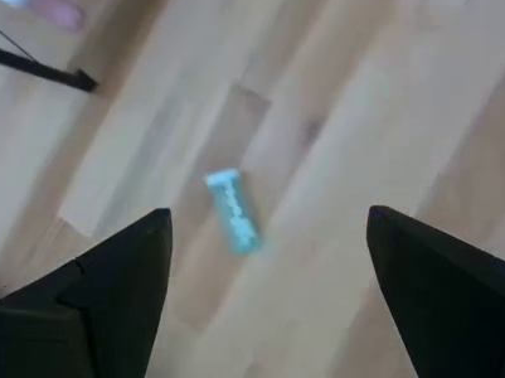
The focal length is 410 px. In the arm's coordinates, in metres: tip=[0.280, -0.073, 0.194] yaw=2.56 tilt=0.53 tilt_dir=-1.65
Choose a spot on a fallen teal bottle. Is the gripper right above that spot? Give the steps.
Fallen teal bottle: at (234, 213)
Where the gripper would land: (322, 210)
Gap right in the picture: about -0.065 m
Gap up in the picture: about -0.002 m
Picture right, in the arm's axes = (cos(yaw), sin(yaw)) = (cos(2.56), sin(2.56)) = (-0.836, 0.549)
Picture up, in the arm's axes = (-sin(yaw), cos(yaw)) = (-0.549, -0.836)
Move = gap right * picture right + gap up * picture up = -0.065 * (-0.836, 0.549) + (-0.002) * (-0.549, -0.836) = (0.055, -0.034) m
New position = tip + move = (0.280, -0.073) + (0.055, -0.034) = (0.335, -0.107) m
Distance to move = sqrt(0.055^2 + (-0.034)^2) = 0.065 m
Lined up (within 0.02 m)? 0.065 >= 0.02, so no
